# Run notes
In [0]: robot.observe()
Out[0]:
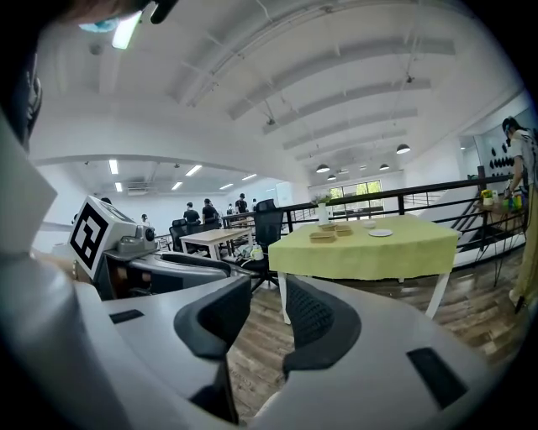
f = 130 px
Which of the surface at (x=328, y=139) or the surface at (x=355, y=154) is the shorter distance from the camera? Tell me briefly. The nearer one is the surface at (x=328, y=139).
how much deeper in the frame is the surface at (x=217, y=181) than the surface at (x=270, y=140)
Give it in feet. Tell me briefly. Roughly 4.6 feet farther from the camera.
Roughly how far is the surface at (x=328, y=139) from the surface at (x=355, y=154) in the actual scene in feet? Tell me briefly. Approximately 6.7 feet.
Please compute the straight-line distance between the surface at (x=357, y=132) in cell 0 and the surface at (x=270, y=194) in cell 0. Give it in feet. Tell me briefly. Around 16.0 feet.
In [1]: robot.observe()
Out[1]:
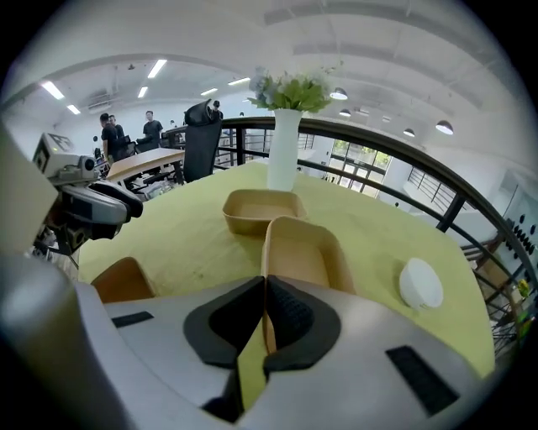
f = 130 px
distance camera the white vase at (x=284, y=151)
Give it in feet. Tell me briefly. Approximately 1.1 feet.
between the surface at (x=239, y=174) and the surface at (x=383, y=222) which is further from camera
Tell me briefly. The surface at (x=239, y=174) is more distant.
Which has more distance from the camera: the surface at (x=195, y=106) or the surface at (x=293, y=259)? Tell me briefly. the surface at (x=195, y=106)
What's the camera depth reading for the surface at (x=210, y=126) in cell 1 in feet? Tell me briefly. It's 2.4 feet away.
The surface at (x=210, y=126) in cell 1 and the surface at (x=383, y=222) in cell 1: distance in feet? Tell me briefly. Roughly 3.5 feet.
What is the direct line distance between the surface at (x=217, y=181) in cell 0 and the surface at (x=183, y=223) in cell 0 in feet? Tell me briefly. About 12.1 feet, straight-line.
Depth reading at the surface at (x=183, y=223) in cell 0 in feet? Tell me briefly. Roughly 9.1 feet from the viewpoint.
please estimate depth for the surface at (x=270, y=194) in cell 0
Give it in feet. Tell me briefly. That's 21.4 feet.
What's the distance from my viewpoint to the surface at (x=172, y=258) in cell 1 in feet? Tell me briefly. 0.6 feet or so.
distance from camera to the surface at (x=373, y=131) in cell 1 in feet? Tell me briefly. The camera is 1.4 feet from the surface at (x=373, y=131) in cell 1.
